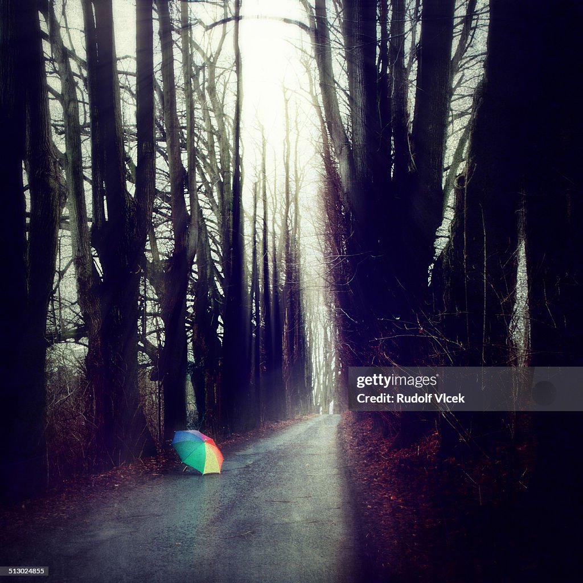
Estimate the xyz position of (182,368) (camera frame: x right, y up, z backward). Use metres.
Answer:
(-2.89, -2.04, -13.49)

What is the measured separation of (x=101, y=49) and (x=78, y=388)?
7114 mm

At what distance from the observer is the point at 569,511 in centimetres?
429

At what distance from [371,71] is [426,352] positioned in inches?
255

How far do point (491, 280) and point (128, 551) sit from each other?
16.5 feet

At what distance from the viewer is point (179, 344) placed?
13.6 metres

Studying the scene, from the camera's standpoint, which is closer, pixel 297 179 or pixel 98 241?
pixel 98 241

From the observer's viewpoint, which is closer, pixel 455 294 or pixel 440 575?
pixel 440 575

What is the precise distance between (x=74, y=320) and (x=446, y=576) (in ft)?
35.0

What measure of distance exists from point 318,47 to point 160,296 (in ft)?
24.4

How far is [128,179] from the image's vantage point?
13.6 m

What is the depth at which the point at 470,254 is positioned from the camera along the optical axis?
296 inches

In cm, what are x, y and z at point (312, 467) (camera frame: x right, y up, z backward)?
(42, -358, -1034)

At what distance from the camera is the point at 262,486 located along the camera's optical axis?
849 cm

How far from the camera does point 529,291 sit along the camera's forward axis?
5.20 meters

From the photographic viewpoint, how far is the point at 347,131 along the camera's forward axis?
38.7 ft

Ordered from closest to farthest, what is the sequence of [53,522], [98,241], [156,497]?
[53,522] → [156,497] → [98,241]

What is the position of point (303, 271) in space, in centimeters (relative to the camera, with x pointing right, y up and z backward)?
(41, 68, -1775)

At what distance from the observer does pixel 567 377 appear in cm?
458

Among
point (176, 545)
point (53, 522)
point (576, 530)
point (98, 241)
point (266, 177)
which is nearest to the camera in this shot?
point (576, 530)

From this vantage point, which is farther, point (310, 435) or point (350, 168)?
point (310, 435)

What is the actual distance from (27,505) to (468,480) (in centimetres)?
611

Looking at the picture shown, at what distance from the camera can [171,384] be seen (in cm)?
1324
